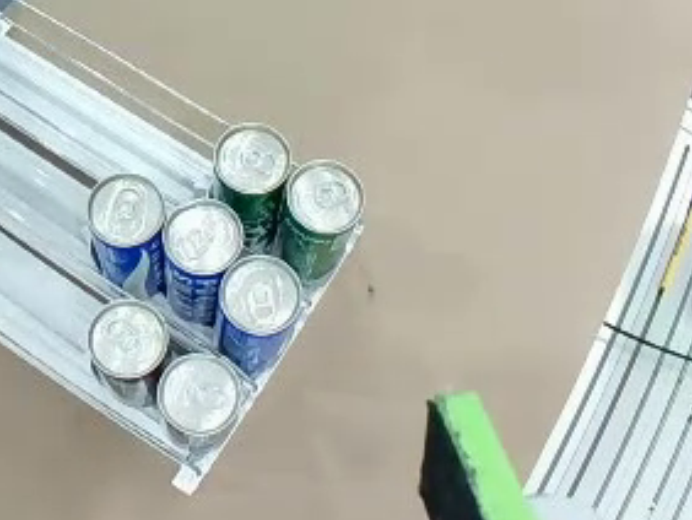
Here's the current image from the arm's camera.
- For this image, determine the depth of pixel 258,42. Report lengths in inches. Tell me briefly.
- Pixel 258,42 lies at roughly 30.1 in from the camera.
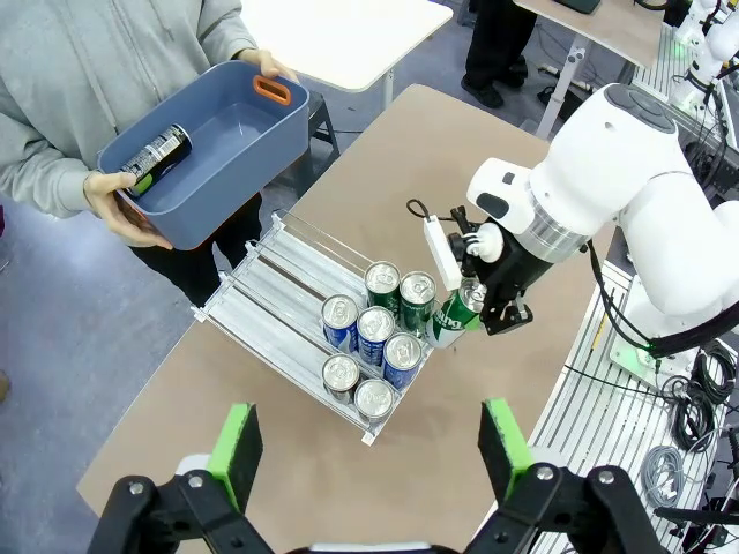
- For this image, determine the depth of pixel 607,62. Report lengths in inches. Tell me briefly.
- Pixel 607,62 lies at roughly 104.3 in from the camera.
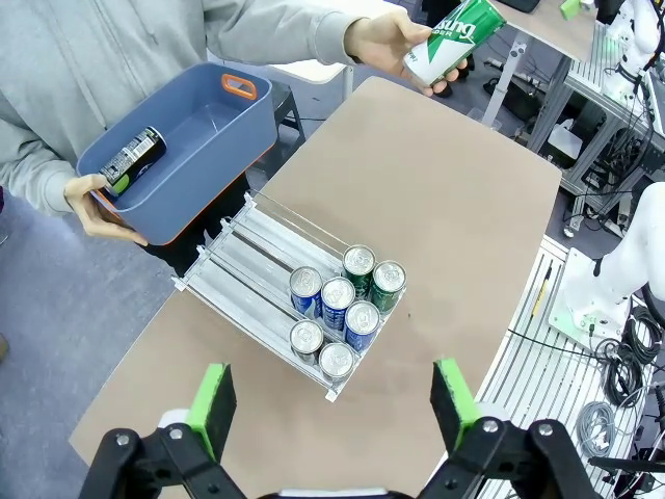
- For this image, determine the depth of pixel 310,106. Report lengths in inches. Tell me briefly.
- Pixel 310,106 lies at roughly 86.5 in from the camera.
